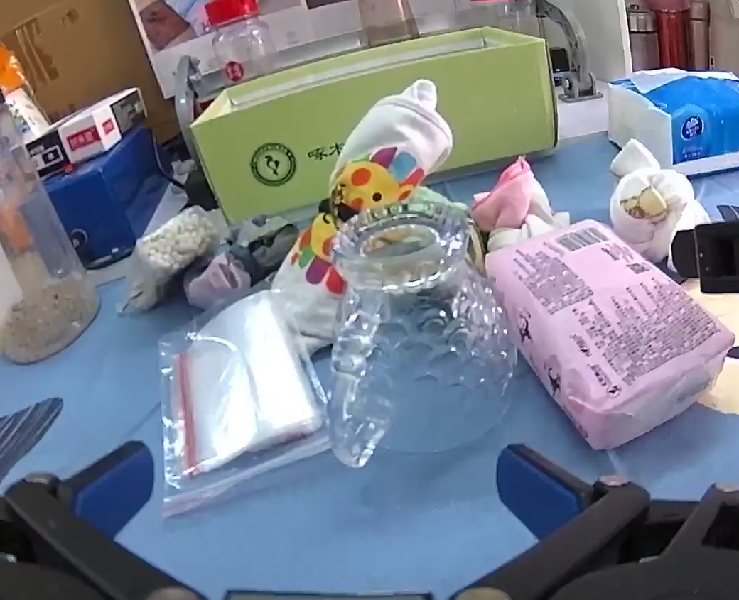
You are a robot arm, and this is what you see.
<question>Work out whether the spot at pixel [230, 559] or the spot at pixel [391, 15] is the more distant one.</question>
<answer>the spot at pixel [391, 15]</answer>
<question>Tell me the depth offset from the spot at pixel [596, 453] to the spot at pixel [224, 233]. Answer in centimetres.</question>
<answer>22.9 cm</answer>
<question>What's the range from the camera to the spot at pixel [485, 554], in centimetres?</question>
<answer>16.7 cm</answer>
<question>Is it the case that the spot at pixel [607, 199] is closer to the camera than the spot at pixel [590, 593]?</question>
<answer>no</answer>
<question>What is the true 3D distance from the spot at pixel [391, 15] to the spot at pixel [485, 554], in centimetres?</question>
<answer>52.3 cm</answer>
